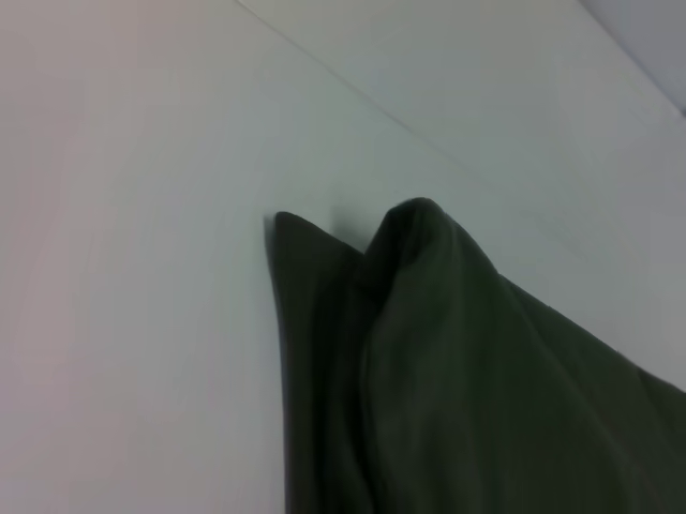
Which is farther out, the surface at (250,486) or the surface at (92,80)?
the surface at (92,80)
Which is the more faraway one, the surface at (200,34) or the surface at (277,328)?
the surface at (200,34)
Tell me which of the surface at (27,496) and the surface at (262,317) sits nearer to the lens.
the surface at (27,496)
